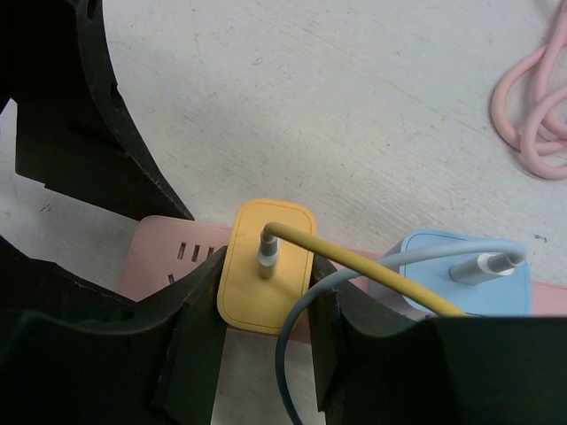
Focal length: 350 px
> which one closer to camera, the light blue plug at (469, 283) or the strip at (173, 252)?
the light blue plug
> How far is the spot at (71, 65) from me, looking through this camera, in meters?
0.094 m
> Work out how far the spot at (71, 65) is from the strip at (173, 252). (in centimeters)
8.2 cm
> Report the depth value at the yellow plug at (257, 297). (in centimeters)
10.7 cm
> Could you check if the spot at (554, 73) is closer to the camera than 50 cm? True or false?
true
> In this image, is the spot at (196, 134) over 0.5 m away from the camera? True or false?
false
